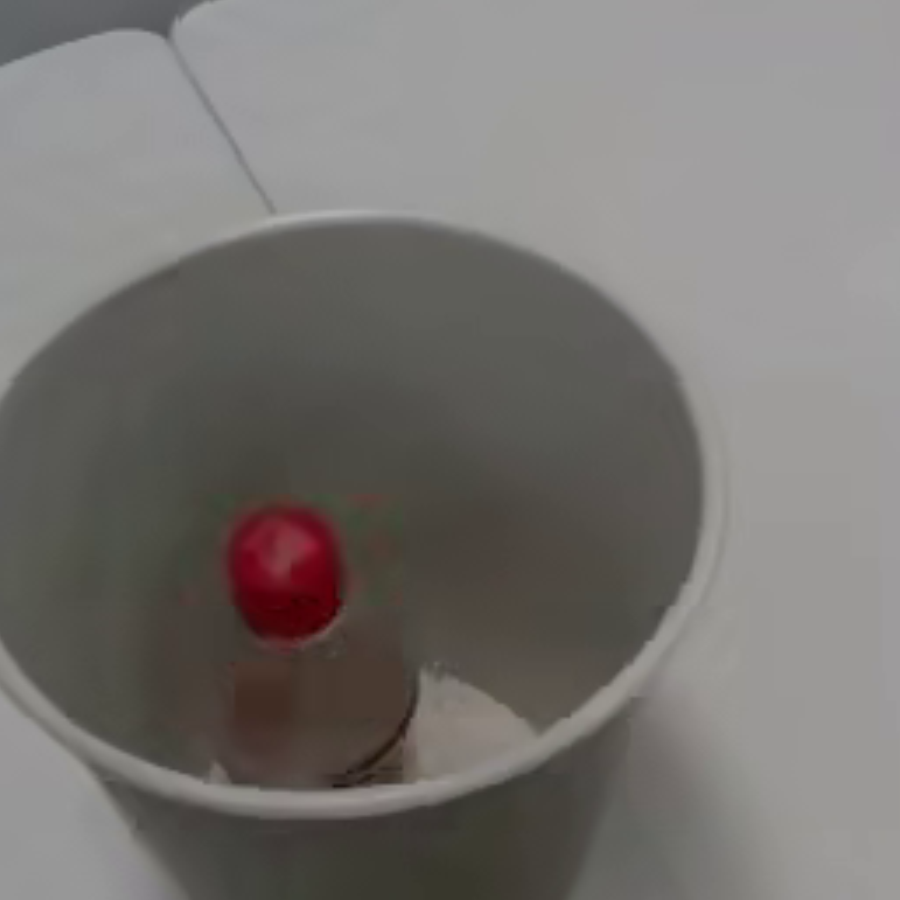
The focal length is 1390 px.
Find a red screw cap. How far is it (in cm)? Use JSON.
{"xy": [278, 572], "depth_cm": 35.2}
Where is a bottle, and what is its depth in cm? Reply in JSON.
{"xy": [309, 681], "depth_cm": 37.3}
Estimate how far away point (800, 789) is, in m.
0.549
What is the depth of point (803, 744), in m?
0.560
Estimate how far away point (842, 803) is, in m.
0.544
